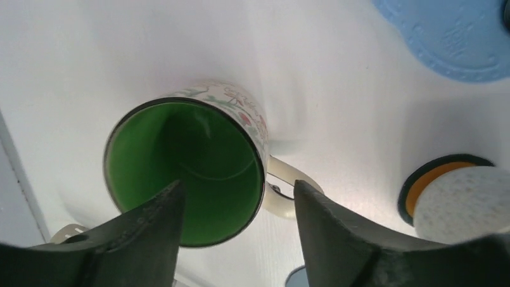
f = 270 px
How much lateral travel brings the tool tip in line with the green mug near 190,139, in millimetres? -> Roughly 49 millimetres to the left.
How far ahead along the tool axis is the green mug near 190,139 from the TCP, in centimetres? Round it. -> Something like 10 centimetres.
